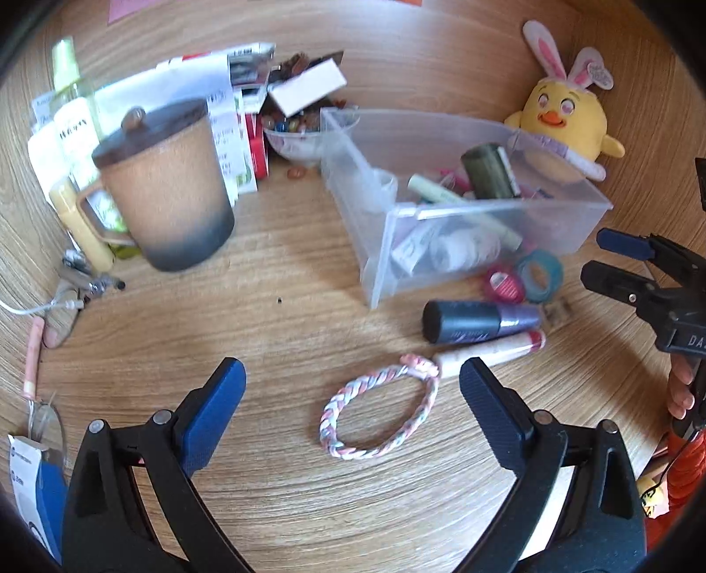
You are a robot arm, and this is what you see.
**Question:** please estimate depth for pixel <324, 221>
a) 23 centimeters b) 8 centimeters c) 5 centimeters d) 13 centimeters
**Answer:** a)

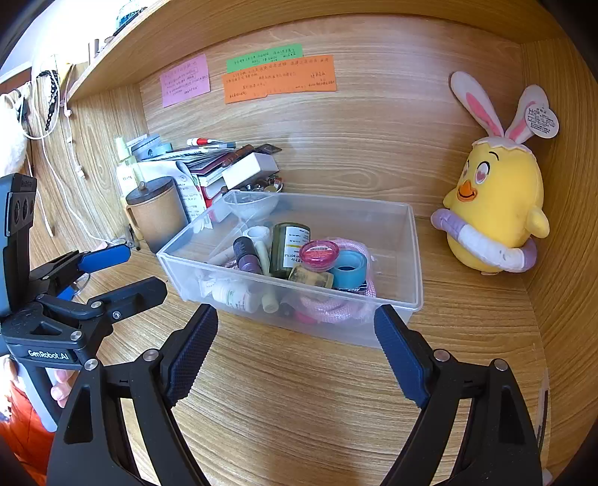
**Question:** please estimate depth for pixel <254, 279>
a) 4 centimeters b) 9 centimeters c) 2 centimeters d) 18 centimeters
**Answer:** d)

